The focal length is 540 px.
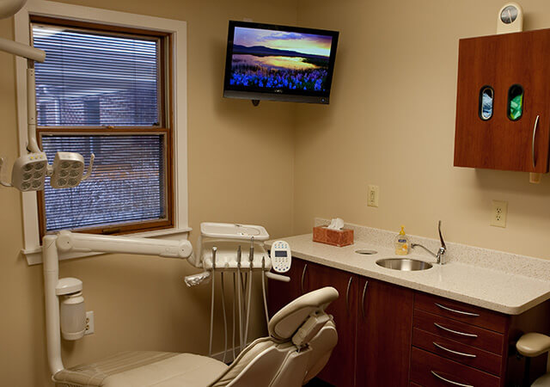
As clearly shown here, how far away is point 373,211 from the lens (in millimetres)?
3361

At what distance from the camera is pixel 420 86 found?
3037 mm

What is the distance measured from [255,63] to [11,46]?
139cm

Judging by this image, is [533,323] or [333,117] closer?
[533,323]

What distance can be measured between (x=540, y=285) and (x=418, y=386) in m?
0.74

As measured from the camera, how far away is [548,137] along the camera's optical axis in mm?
2311

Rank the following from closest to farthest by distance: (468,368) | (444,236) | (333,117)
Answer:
1. (468,368)
2. (444,236)
3. (333,117)

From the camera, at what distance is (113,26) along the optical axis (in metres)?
2.91

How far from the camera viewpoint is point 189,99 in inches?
128

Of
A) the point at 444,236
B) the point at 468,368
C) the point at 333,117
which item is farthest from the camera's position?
the point at 333,117

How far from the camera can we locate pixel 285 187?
12.6ft

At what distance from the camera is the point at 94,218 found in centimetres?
301

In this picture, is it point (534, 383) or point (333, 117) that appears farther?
point (333, 117)

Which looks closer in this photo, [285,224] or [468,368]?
[468,368]

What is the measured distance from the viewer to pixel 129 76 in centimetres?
305

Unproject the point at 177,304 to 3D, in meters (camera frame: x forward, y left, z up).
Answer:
(3.33, 0.60, -0.68)

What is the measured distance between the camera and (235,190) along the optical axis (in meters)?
3.54

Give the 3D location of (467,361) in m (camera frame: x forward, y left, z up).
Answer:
(2.37, -0.85, -0.74)

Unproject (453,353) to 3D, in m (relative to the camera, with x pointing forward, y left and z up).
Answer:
(2.42, -0.80, -0.71)

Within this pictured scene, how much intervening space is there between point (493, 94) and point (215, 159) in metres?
1.69

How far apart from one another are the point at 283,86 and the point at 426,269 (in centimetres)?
137

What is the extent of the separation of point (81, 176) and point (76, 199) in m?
0.61

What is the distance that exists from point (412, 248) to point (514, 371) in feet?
3.00
